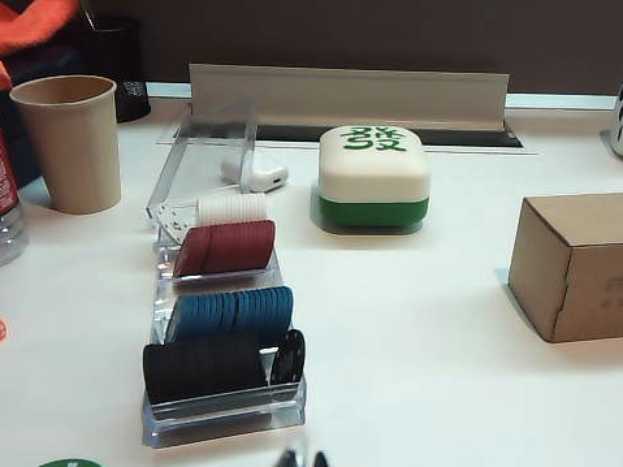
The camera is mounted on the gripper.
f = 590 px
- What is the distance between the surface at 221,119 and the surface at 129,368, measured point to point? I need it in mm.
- I'd say 391mm.
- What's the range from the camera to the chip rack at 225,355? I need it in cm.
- I'd say 28.1cm.
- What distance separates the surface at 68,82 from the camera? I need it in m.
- Approximately 0.483m.
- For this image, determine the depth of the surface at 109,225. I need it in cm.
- Approximately 46.7cm.
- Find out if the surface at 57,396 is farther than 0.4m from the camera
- no
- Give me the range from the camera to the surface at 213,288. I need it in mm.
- Approximately 378mm.
